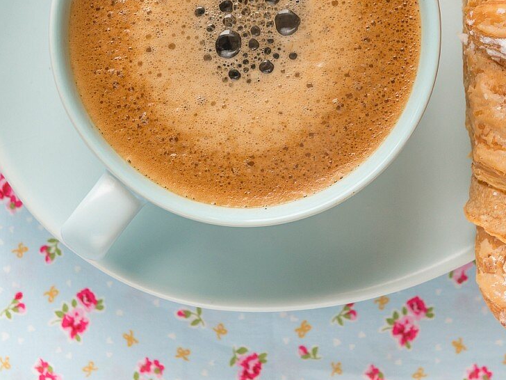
Query: Give me the range from the camera to the frothy coffee.
[A] 43.8 cm
[B] 29.0 cm
Result: B
